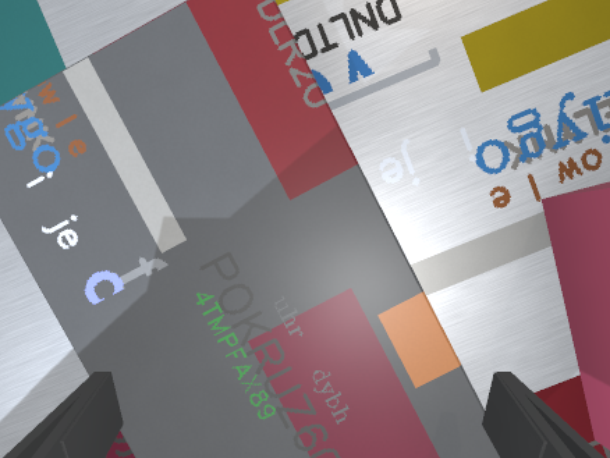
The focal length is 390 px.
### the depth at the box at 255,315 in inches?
4.1 in

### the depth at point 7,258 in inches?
6.1 in

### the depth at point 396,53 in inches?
6.2 in

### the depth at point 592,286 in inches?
5.4 in

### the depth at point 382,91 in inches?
6.2 in

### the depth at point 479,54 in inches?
6.2 in

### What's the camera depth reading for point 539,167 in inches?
6.2 in

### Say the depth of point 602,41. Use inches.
6.2 in

